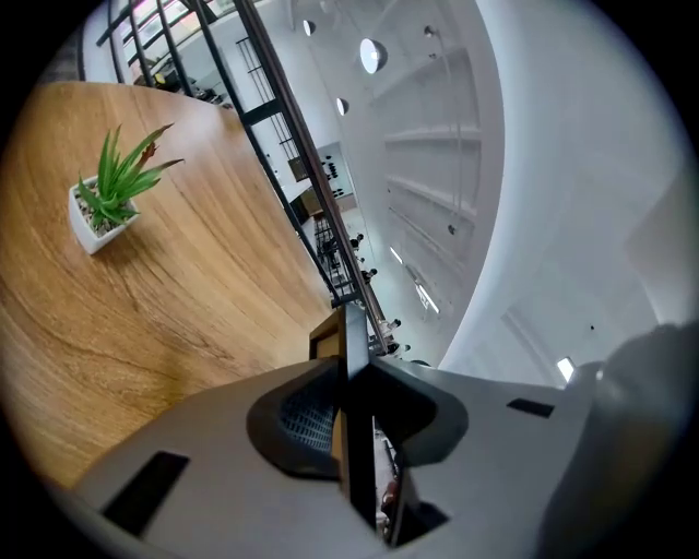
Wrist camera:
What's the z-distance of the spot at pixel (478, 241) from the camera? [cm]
129.9 centimeters
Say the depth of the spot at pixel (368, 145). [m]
4.391 meters
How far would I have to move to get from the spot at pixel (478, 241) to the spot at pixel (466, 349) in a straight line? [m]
3.432 meters
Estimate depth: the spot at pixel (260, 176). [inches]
19.4 inches
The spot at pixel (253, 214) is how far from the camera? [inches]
15.3 inches
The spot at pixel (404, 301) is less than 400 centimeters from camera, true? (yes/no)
No
